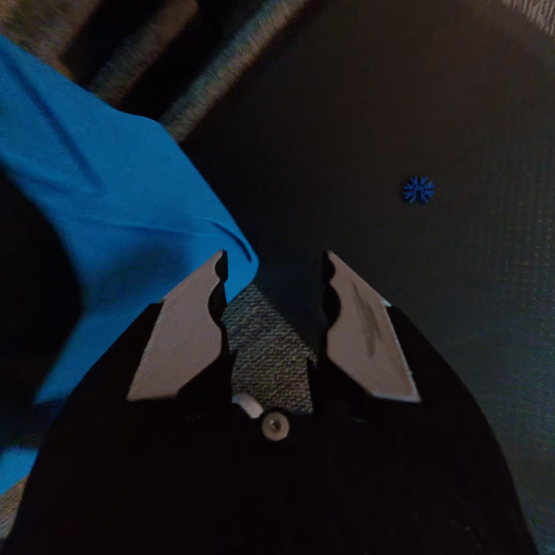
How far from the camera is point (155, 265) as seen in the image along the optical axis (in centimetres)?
17.0

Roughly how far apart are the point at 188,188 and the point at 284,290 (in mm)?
188

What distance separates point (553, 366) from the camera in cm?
28.2

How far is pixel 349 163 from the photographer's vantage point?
33.1 cm

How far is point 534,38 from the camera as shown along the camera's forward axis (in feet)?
0.984

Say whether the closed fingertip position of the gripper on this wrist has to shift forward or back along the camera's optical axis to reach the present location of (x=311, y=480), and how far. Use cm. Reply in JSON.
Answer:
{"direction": "back", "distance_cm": 10.9}

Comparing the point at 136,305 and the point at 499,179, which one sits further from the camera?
the point at 499,179

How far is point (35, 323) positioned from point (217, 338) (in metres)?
0.110

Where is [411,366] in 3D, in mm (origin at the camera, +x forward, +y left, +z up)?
(70, -40, -27)

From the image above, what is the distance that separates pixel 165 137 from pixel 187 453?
379 millimetres

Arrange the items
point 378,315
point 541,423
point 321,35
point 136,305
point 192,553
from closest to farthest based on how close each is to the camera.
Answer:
1. point 192,553
2. point 378,315
3. point 136,305
4. point 541,423
5. point 321,35

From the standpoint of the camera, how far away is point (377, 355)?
0.238ft

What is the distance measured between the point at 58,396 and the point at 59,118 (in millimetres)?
186

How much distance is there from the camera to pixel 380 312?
0.092 metres

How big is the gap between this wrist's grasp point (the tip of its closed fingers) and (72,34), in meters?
0.674

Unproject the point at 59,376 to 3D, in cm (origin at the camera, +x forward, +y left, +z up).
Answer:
(13.8, 12.9, -5.9)

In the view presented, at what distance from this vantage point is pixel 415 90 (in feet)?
1.058

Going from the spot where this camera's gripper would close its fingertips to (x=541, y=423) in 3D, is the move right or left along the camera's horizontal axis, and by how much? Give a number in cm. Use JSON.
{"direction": "right", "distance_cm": 32.4}

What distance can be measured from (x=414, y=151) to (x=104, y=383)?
39.8cm

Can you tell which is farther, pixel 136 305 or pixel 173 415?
pixel 136 305

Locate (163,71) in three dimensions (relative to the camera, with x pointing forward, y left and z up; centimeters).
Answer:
(40.5, 19.8, 35.8)

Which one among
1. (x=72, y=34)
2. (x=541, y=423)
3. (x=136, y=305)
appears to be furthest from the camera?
(x=72, y=34)

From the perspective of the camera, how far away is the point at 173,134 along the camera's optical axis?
0.398 metres

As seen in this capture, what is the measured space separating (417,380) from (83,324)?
164 millimetres

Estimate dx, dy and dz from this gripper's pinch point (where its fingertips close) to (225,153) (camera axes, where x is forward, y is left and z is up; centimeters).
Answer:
(21.9, 8.4, 18.3)

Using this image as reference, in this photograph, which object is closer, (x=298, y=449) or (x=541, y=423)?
(x=298, y=449)

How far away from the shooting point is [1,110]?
13.2cm
